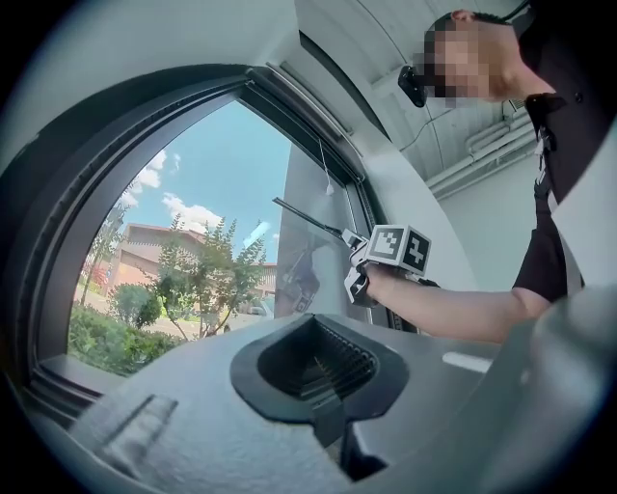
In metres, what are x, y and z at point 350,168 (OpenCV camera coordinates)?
(0.188, -0.363, 0.638)

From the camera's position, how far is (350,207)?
0.68 m

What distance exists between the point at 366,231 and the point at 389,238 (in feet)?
1.24

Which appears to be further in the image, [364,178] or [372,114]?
[372,114]

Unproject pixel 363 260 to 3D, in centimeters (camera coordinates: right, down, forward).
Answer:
(9.1, 2.9, 24.2)

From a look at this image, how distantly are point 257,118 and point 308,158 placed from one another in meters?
0.27

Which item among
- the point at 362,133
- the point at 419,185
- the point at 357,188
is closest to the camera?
the point at 419,185

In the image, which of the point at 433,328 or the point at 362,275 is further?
the point at 362,275

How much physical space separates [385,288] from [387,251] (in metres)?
0.07

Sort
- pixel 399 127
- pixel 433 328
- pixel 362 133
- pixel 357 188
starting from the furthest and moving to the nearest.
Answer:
1. pixel 399 127
2. pixel 362 133
3. pixel 357 188
4. pixel 433 328

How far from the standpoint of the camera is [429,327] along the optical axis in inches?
6.54

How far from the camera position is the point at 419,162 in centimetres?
149.8

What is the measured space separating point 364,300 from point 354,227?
41.1 centimetres

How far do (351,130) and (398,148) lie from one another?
2.073 feet

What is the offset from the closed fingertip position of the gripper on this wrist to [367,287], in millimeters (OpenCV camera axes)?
(99, 28, 148)

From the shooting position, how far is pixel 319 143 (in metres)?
0.51

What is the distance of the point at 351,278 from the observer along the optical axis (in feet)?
0.94

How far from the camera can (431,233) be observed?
0.45 meters

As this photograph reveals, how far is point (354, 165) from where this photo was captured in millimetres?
641

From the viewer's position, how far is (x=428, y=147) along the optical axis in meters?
1.31

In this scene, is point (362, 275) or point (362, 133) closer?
point (362, 275)

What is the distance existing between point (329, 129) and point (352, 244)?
1172 mm

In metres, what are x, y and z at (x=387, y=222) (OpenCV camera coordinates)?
(0.322, -0.093, 0.574)

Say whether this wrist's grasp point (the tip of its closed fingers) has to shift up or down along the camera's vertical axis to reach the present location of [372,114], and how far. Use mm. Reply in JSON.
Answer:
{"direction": "up", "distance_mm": 1234}

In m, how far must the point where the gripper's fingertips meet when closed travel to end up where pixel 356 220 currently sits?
0.57

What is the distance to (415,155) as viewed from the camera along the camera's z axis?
1419 millimetres
